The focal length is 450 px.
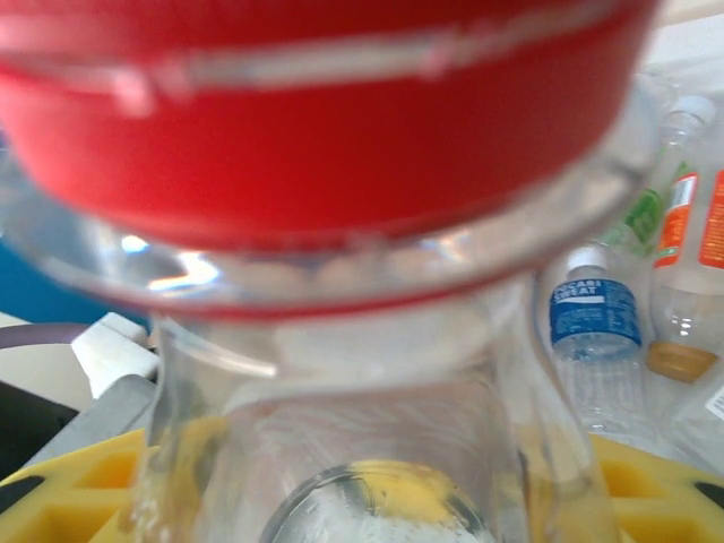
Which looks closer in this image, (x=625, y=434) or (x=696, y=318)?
(x=696, y=318)

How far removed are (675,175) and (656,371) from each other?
0.512 ft

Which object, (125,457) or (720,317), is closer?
(125,457)

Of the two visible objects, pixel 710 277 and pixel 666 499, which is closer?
pixel 666 499

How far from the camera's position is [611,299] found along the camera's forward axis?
0.329m

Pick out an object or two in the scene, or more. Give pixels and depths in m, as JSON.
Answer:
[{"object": "blue-labelled bottle", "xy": [594, 321], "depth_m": 0.323}]

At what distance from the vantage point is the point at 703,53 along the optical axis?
0.437 m

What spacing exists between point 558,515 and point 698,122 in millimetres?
447

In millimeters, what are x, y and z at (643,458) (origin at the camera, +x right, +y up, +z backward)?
(44, -29, -68)

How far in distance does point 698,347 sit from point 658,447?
0.254ft

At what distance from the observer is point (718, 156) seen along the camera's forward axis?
37.2 centimetres

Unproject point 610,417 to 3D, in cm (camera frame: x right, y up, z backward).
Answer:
(19.4, -11.3, -34.1)

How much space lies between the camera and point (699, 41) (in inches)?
17.52

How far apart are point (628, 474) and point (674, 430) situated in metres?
0.318

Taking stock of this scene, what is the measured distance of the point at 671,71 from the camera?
1.479ft

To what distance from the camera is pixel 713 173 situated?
1.035 feet

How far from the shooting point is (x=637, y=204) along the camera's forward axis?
0.351 m

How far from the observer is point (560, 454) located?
0.072 metres
